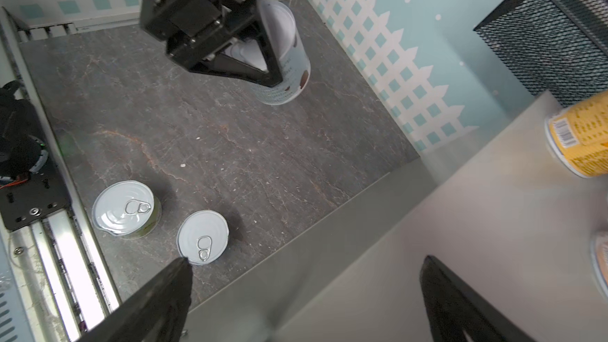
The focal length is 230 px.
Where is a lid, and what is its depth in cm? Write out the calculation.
Location: (203, 231)
Edges: (184, 220), (222, 253)
Size in the image = sqrt((222 - 184)^2 + (253 - 220)^2) = 50 px
Actual size ≈ 7.5 cm
Depth = focal length * actual size / size in the image = 230 * 7.5 / 50 = 34.5 cm
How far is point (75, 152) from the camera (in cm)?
40.1
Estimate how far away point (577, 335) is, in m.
0.167
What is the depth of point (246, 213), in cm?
45.5
